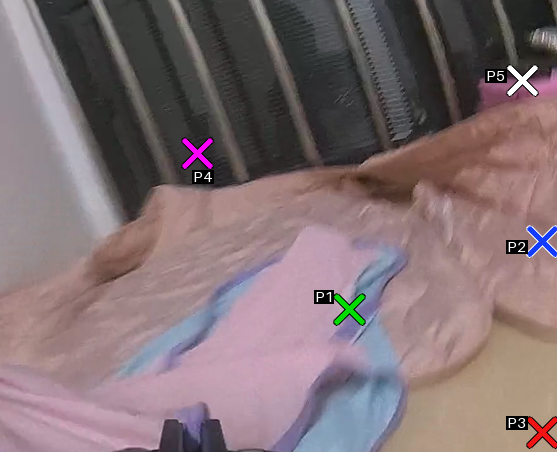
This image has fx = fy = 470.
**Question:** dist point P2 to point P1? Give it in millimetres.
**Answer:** Roughly 201 millimetres.

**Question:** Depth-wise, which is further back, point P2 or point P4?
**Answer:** I think point P4.

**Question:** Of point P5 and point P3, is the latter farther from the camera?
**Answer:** No

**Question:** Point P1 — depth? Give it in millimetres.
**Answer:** Roughly 391 millimetres.

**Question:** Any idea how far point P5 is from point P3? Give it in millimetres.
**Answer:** About 490 millimetres.

